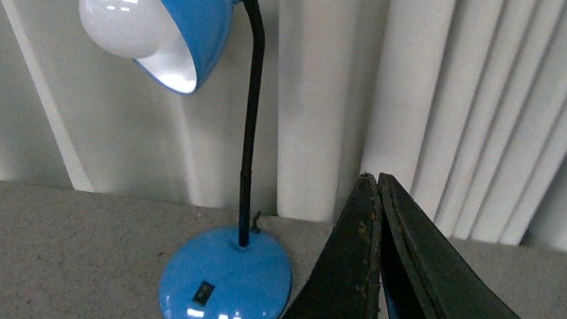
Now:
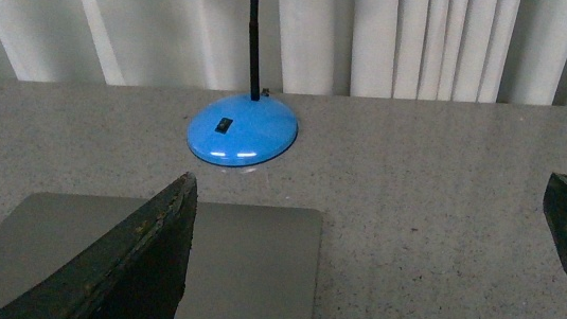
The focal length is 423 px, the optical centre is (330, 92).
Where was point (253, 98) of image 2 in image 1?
[241, 241]
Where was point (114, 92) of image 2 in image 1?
[80, 205]
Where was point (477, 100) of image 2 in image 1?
[499, 241]
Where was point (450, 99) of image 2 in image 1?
[468, 237]
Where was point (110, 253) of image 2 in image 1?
on the gripper
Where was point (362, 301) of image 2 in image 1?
out of view
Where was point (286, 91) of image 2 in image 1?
[281, 214]
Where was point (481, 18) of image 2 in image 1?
[517, 170]
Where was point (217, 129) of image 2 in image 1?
[195, 299]
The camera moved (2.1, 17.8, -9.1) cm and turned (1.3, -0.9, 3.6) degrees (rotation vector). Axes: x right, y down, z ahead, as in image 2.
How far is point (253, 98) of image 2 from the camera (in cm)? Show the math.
Same point in image 1: (241, 241)
Lens distortion: small
With the camera's turn undone = (241, 241) rotated by (-1.3, 0.9, -3.6) degrees = (257, 257)
Parallax in y = 257 - 98 = 159 px
Pixels from centre = 257 - 92 = 165 px
Depth = (focal length * move down - pixels from centre * move ahead) / parallax = (423 * 17.8 - 165 * (-9.1)) / 159 = (7529.4 - (-1501.5)) / 159 = 9030.9 / 159 = 56.8 cm
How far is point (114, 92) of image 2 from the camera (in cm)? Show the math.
Same point in image 1: (80, 205)
Lens distortion: small
With the camera's turn undone = (80, 205) rotated by (-1.3, 0.9, -3.6) degrees = (95, 230)
Parallax in y = 230 - 92 = 138 px
Pixels from centre = 230 - 92 = 138 px
Depth = (focal length * move down - pixels from centre * move ahead) / parallax = (423 * 17.8 - 138 * (-9.1)) / 138 = (7529.4 - (-1255.8)) / 138 = 8785.2 / 138 = 63.7 cm
